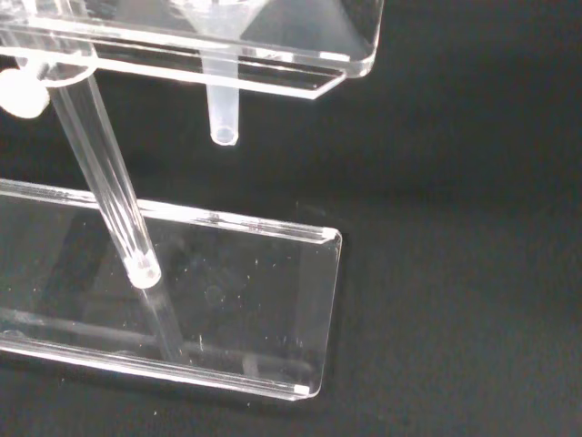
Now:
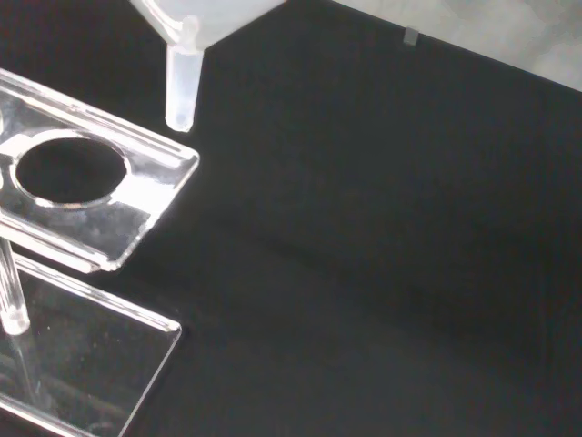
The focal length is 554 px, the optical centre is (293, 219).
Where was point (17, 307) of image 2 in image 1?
[144, 252]
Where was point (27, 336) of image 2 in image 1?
[161, 286]
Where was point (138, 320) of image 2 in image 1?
[286, 238]
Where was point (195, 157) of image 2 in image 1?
out of view
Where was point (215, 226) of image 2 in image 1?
[330, 111]
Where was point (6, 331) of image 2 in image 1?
[135, 286]
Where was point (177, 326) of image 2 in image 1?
[334, 232]
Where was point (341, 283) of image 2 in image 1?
[507, 137]
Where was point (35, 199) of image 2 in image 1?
[188, 5]
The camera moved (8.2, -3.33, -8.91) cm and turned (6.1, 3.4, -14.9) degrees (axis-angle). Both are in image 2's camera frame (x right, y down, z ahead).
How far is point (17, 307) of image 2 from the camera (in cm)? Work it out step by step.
In image 1: (144, 252)
Lens distortion: small
Without the rotation = (144, 252) rotated by (-6.1, -3.4, 14.9) degrees = (96, 267)
Disparity in x = 96 − 17 = 79 px
Pixels from centre = 96 − 293 = -197 px
Depth = (focal length × move right − pixels from centre × move ahead) / disparity = (554 × 8.2 − (-197) × (-8.91)) / 79 = (4542.8 − 1755.27) / 79 = 2787.53 / 79 = 35.3 cm
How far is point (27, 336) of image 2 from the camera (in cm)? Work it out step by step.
In image 1: (161, 286)
Lens distortion: small
Without the rotation = (161, 286) rotated by (-6.1, -3.4, 14.9) degrees = (103, 306)
Disparity in x = 103 − 27 = 76 px
Pixels from centre = 103 − 293 = -190 px
Depth = (focal length × move right − pixels from centre × move ahead) / disparity = (554 × 8.2 − (-190) × (-8.91)) / 76 = (4542.8 − 1692.9) / 76 = 2849.9 / 76 = 37.5 cm
